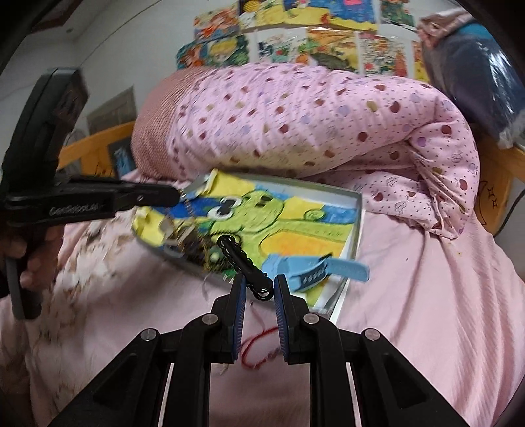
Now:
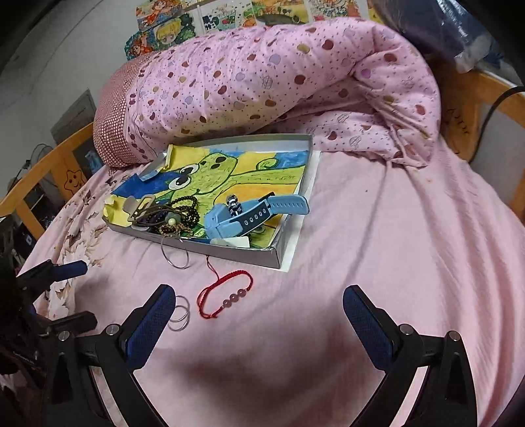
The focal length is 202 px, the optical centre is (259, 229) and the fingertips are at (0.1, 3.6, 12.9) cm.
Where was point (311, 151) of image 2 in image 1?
[360, 211]
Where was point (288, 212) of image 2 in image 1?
[346, 276]
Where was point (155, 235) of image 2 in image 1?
[192, 265]
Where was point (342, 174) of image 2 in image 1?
[386, 239]
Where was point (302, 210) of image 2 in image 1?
[362, 277]
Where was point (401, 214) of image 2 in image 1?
[435, 285]
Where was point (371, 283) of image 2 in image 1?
[408, 348]
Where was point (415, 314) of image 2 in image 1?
[438, 374]
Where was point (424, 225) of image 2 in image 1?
[453, 297]
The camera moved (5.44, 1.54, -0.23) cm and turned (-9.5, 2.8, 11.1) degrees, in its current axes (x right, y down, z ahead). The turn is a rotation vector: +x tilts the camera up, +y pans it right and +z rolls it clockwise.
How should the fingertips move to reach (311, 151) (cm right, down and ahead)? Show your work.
In image 1: (360, 211)
Lens distortion: too large to triangulate
Depth by eye ≈ 29.0 cm
Right of the camera ≈ 8.1 cm
Down from the camera ≈ -12.0 cm
From the fingertips = (right, down, depth) − fingertips = (8.1, -12.0, 29.0) − (0.1, 3.6, 12.9) = (8.0, -15.6, 16.1) cm
Between the fingers? no
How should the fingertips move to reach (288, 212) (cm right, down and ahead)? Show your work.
In image 1: (346, 276)
Lens distortion: too large to triangulate
Depth by eye ≈ 19.7 cm
Right of the camera = (x − centre x) × depth / focal length = (288 − 259) × 19.7 / 202 = 2.8 cm
Down from the camera = (y − centre y) × depth / focal length = (212 − 229) × 19.7 / 202 = -1.7 cm
From the fingertips = (right, down, depth) − fingertips = (2.8, -1.7, 19.7) − (0.1, 3.6, 12.9) = (2.7, -5.3, 6.8) cm
Between the fingers? no
